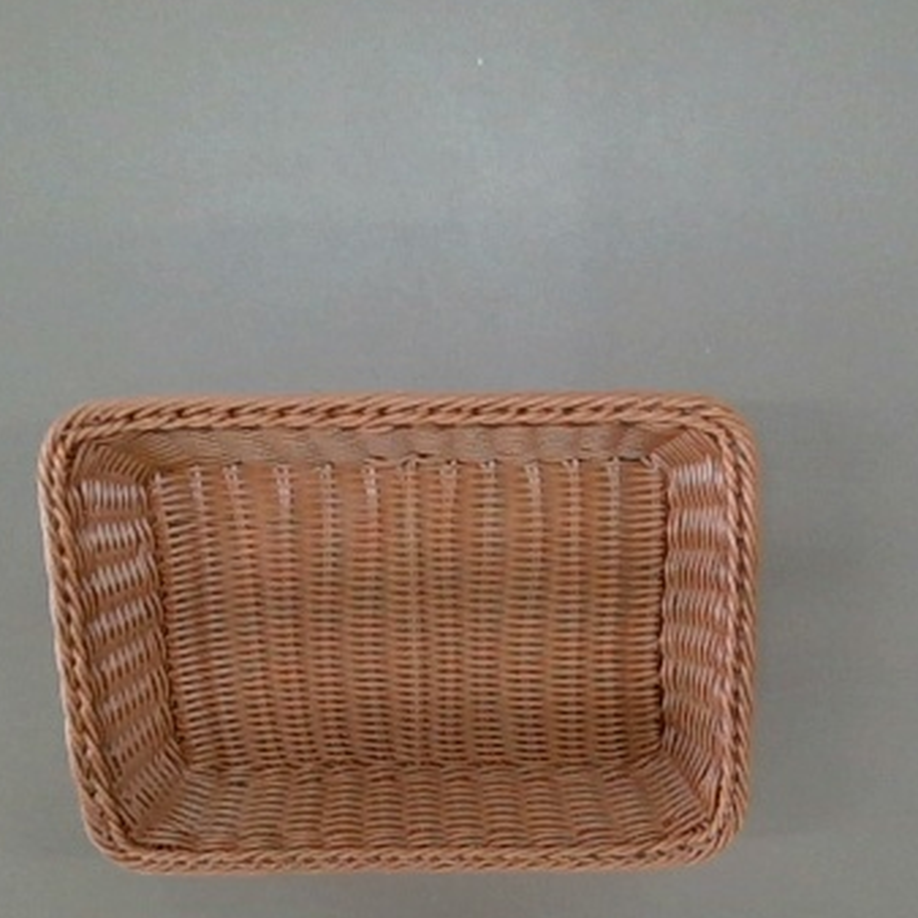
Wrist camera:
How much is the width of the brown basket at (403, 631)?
The span of the brown basket at (403, 631) from edge to edge is 240 mm.
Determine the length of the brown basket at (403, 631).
The longest visible dimension of the brown basket at (403, 631) is 341 mm.
